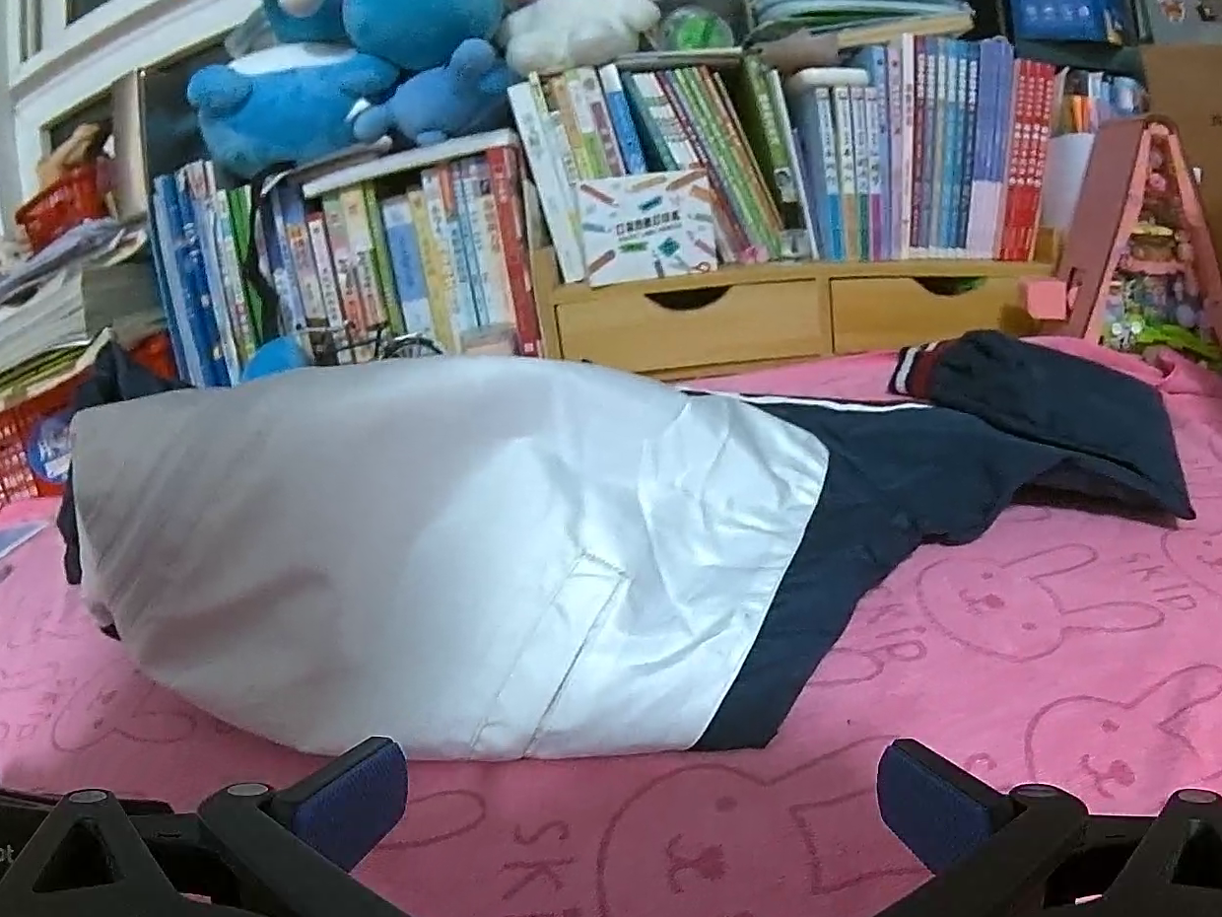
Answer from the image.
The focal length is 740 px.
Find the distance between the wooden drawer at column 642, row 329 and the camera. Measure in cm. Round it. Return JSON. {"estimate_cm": 61}
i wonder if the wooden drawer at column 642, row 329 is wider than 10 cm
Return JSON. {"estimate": false}
